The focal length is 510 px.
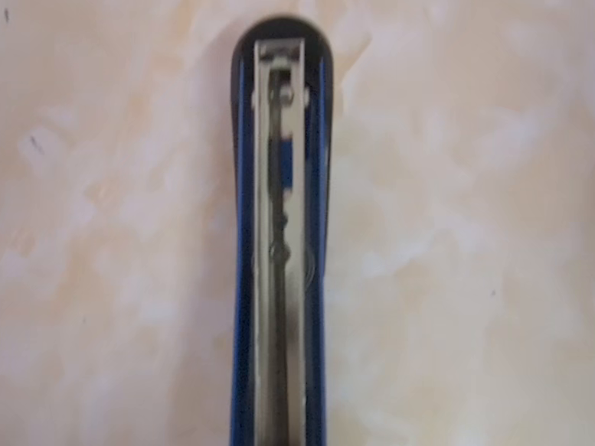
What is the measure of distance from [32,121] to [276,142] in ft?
0.295

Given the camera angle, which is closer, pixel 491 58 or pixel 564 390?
pixel 564 390

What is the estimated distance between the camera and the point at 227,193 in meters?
0.164

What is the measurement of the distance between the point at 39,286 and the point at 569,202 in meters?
0.164

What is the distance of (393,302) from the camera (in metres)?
0.154

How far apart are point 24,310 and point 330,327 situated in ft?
0.318

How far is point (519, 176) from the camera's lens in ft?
0.533

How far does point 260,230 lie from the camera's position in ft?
0.448

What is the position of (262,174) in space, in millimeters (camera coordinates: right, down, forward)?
(-10, -11, 142)

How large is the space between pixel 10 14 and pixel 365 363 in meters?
0.166

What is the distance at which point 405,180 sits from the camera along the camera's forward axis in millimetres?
163

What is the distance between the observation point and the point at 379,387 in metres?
0.147

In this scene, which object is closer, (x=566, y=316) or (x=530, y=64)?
(x=566, y=316)

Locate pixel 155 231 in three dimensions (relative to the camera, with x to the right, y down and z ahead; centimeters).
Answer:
(-4.6, 0.3, 16.2)

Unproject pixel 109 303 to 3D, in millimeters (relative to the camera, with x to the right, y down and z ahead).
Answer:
(-60, 24, 156)

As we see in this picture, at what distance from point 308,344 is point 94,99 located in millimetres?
109

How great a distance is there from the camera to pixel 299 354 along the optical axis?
0.410 feet

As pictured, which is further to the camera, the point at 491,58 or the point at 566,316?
the point at 491,58

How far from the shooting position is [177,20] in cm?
18.1

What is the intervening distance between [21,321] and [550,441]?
0.161m

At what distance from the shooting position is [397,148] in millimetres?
166
